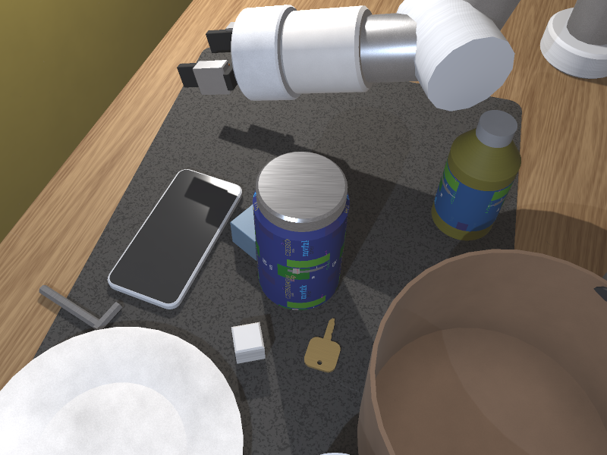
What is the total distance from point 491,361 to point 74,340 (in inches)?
13.25

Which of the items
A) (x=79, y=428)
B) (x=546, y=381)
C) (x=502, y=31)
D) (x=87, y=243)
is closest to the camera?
(x=79, y=428)

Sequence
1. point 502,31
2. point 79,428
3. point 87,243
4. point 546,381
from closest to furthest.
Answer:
point 79,428
point 546,381
point 87,243
point 502,31

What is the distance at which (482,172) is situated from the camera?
493 mm

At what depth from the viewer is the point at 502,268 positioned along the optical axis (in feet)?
1.423

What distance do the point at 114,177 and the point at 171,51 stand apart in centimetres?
19.9

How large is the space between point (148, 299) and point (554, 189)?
1.337 ft

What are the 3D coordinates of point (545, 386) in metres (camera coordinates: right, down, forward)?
(0.192, 0.127, 0.478)

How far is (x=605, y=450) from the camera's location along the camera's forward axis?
0.450 m

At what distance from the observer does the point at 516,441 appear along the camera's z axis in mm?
453

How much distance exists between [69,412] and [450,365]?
0.985ft

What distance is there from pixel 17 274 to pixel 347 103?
377mm

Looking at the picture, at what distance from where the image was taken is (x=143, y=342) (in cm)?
48.2

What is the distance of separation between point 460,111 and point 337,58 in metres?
0.220

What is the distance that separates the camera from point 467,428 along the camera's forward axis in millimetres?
458

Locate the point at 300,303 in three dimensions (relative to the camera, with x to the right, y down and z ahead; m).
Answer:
(-0.003, 0.064, 0.502)

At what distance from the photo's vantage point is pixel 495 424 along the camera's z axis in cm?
46.0

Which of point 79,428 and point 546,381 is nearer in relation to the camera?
point 79,428

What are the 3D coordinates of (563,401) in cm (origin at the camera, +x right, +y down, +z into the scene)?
(20.4, 13.7, 47.1)

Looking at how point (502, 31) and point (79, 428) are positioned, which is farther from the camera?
point (502, 31)

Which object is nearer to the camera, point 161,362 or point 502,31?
point 161,362

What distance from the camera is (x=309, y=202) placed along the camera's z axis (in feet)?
1.381

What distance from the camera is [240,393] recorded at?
47.4cm
